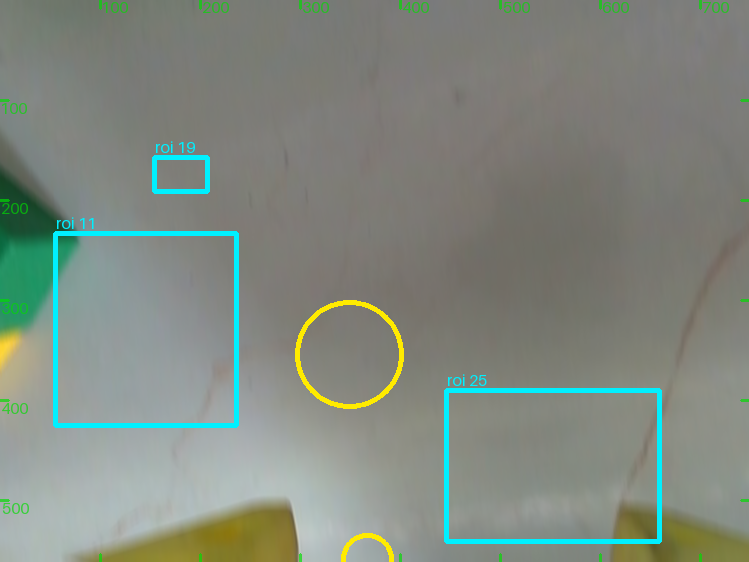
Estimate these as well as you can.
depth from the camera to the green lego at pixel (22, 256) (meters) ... 0.130
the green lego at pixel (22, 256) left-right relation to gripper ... left
